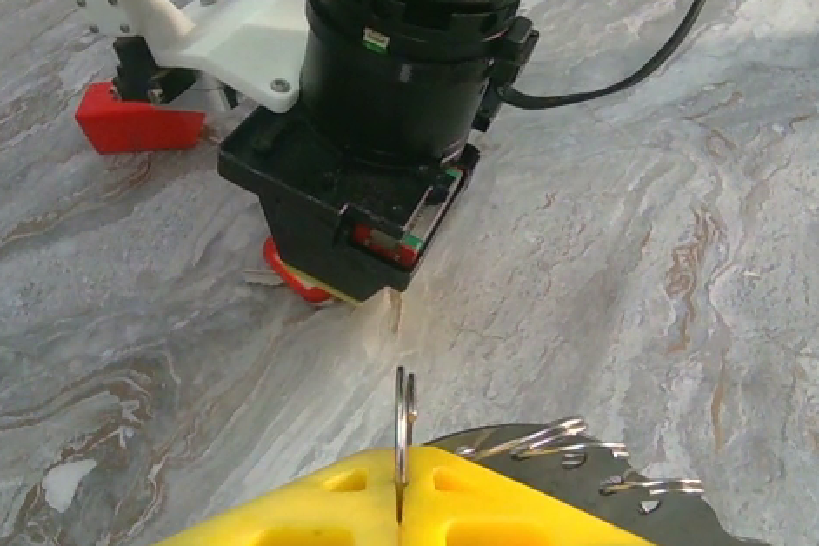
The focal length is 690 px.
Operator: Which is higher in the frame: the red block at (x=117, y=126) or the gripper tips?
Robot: The red block at (x=117, y=126) is higher in the frame.
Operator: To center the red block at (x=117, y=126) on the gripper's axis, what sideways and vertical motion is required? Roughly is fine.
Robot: Aligning the claw with the red block at (x=117, y=126) in the tool frame takes 15 cm to the left and 4 cm down.
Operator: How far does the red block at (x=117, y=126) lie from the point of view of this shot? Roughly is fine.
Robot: The estimated depth of the red block at (x=117, y=126) from the camera is 37 cm.
